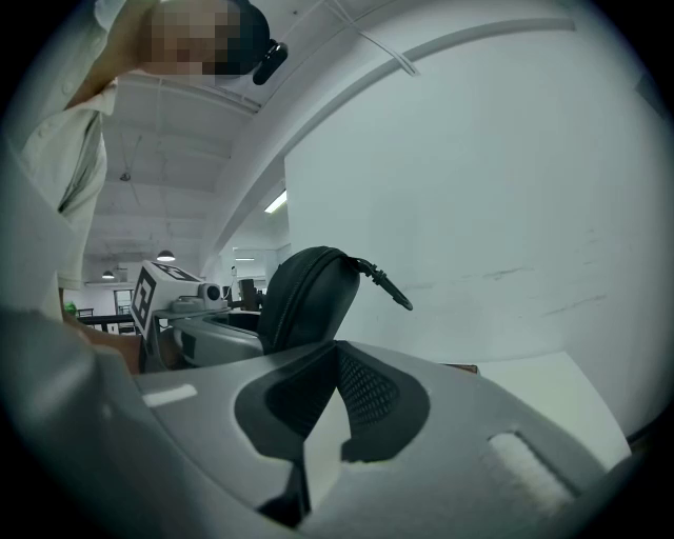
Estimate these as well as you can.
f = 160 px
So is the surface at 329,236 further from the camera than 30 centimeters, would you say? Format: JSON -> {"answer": true}
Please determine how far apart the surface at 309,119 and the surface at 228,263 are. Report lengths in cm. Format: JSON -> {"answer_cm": 431.3}
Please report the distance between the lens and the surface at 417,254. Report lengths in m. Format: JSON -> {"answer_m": 0.522}
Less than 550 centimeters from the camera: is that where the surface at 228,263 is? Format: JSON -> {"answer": true}
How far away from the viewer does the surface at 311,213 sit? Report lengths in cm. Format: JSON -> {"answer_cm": 87.5}
